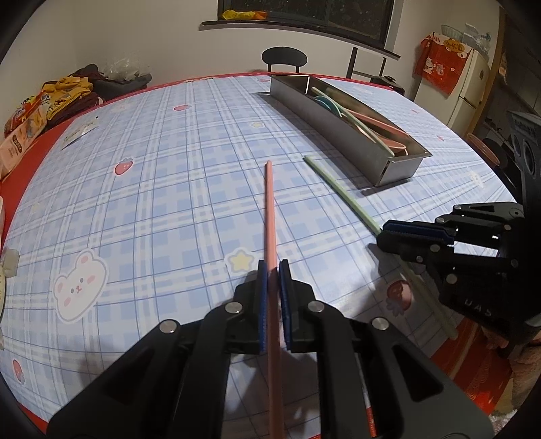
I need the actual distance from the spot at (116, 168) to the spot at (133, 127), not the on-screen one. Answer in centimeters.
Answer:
11.0 centimeters
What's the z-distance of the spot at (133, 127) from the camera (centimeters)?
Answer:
24.9 centimeters
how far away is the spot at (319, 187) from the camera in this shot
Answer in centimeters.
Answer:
18.7 centimeters
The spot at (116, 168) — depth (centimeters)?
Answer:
18.7 centimeters
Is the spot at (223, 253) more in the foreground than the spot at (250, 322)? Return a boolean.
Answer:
false
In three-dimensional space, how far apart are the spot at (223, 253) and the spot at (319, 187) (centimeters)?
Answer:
10.5 centimeters
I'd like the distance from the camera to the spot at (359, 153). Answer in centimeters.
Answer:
20.1 centimeters
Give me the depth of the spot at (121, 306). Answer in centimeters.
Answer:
10.3 centimeters
